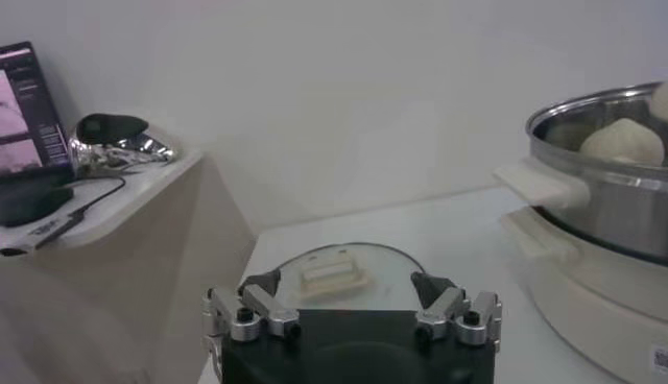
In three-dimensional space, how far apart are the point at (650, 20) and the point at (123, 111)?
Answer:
96.3 centimeters
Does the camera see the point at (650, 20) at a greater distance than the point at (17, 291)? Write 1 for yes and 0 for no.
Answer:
0
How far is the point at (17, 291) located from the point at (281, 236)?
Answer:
68.9 centimeters
